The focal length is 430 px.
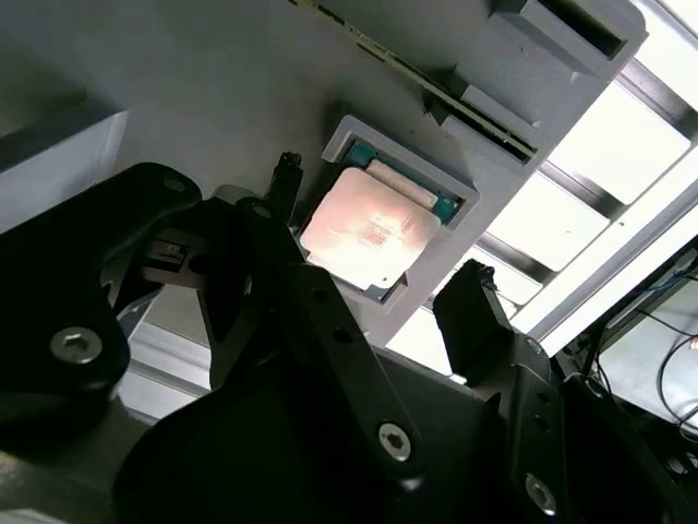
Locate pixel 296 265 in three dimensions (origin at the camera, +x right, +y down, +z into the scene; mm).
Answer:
(-11, 1, 93)

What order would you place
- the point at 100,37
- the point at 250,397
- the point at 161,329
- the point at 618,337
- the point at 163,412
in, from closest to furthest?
the point at 250,397 < the point at 100,37 < the point at 161,329 < the point at 163,412 < the point at 618,337

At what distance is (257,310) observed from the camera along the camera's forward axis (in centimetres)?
9.5

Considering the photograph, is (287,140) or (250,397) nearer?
(250,397)

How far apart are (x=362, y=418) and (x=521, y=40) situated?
0.437ft

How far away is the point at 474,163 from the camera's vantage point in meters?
0.161

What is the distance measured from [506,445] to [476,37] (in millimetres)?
124

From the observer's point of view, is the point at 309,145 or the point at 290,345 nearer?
the point at 290,345

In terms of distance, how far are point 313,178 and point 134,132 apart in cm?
6.8

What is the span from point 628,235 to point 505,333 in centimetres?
10.6

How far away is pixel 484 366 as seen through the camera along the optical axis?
4.80 inches

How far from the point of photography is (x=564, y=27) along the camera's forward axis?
0.118m

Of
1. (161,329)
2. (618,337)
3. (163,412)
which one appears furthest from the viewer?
(618,337)

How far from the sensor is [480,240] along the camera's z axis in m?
0.190

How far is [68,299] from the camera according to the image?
0.065m

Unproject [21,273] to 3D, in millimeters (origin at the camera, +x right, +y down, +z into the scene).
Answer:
(-50, 2, 65)

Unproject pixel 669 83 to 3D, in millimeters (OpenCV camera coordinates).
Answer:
(116, -63, 154)

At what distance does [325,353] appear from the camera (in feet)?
0.238

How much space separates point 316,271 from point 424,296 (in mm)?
112

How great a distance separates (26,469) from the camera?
51 mm

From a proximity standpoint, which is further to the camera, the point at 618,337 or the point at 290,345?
the point at 618,337

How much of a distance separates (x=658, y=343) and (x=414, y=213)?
130.5 centimetres

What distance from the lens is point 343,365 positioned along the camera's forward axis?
0.235 feet
